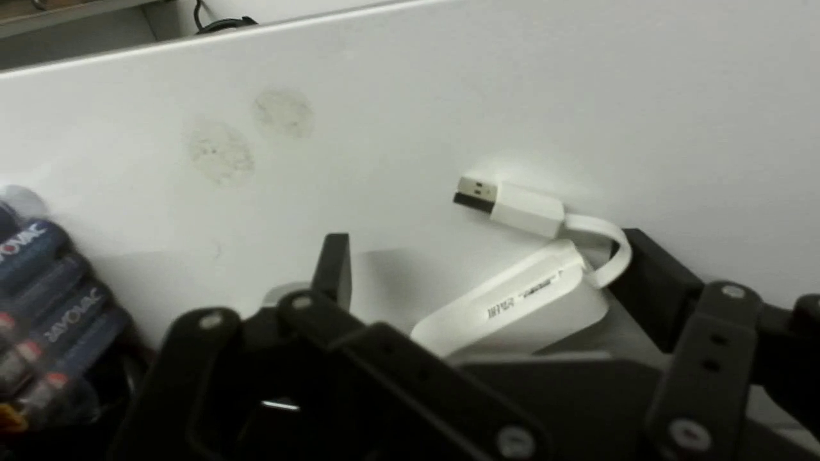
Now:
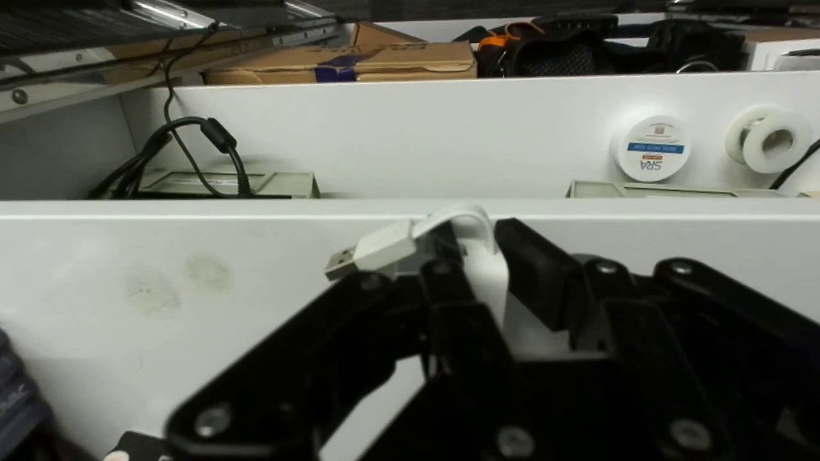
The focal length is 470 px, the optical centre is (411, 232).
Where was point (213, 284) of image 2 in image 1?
[290, 129]
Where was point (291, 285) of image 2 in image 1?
[389, 116]
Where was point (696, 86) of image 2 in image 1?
out of view
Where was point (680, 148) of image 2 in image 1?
out of view
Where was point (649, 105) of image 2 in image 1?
out of view
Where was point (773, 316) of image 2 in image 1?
on the gripper
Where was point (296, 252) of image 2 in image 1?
[392, 65]
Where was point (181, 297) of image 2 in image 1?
[254, 153]
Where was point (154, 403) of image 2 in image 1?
[240, 296]
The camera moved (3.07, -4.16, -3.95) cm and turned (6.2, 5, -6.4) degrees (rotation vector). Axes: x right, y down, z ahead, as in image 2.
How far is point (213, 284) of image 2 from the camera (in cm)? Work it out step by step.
Same point in image 1: (290, 129)
Lens distortion: small
With the camera's turn undone = (290, 129) rotated by (-6.2, -5, 6.4) degrees = (258, 164)
Disparity in y = 164 − 284 = -120 px
Pixels from centre = 164 − 232 = -68 px
Depth = (focal length × move down − pixels from centre × move ahead) ÷ disparity = (470 × (-4.16) − (-68) × (-3.95)) ÷ (-120) = (-1955.2 − 268.6) ÷ (-120) = -2223.8 ÷ (-120) = 18.5 cm
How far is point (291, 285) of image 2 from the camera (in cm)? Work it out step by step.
Same point in image 1: (389, 116)
Lens distortion: small
With the camera's turn undone = (389, 116) rotated by (-6.2, -5, 6.4) degrees = (359, 164)
Disparity in y = 164 − 285 = -121 px
Pixels from centre = 164 − 232 = -68 px
Depth = (focal length × move down − pixels from centre × move ahead) ÷ disparity = (470 × (-4.16) − (-68) × (-3.95)) ÷ (-121) = (-1955.2 − 268.6) ÷ (-121) = -2223.8 ÷ (-121) = 18.4 cm
